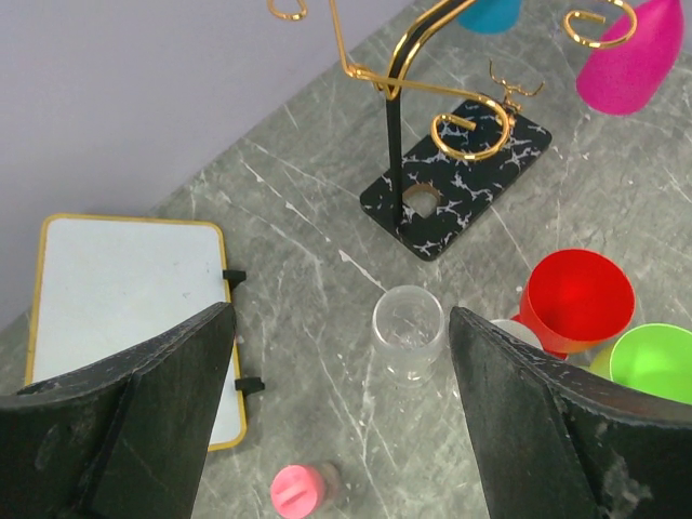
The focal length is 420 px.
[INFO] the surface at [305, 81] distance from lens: 72.1 cm.
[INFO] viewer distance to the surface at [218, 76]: 59.8 cm.
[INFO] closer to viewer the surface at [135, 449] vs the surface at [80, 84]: The surface at [135, 449].
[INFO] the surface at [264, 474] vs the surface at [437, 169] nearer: The surface at [264, 474].
